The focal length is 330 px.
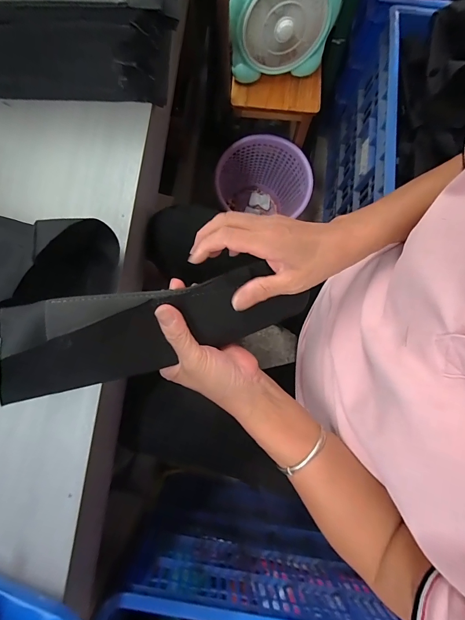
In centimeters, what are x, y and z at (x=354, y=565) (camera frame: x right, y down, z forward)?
(11.3, 23.6, 33.5)

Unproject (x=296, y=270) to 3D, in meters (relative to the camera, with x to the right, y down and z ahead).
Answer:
(0.058, -0.039, 0.312)

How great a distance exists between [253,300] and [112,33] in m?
0.366

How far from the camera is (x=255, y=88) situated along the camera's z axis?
799mm

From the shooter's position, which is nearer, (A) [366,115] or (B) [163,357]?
(B) [163,357]

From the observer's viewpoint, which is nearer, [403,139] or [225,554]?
[225,554]

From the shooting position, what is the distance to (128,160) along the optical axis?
0.442 metres

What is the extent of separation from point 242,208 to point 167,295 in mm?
959

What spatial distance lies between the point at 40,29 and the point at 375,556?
65.0cm

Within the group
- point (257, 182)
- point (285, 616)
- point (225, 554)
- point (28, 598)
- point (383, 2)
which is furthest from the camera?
point (257, 182)

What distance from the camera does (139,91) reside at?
1.459 feet

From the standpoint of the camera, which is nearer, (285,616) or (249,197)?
(285,616)

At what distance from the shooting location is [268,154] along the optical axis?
992 millimetres

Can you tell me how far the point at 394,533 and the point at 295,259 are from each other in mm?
257

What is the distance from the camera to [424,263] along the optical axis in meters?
0.264

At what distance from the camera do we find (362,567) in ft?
1.085

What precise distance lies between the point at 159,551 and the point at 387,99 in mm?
1075

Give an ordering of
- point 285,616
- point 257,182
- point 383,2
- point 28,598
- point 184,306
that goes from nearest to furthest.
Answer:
point 184,306
point 28,598
point 285,616
point 383,2
point 257,182

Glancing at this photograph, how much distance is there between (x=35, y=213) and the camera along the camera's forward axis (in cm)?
43.7

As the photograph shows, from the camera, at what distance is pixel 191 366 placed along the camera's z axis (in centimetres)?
30.8

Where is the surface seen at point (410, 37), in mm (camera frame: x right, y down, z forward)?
(430, -670, 801)

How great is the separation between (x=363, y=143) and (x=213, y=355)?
85.8cm

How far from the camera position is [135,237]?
536 millimetres
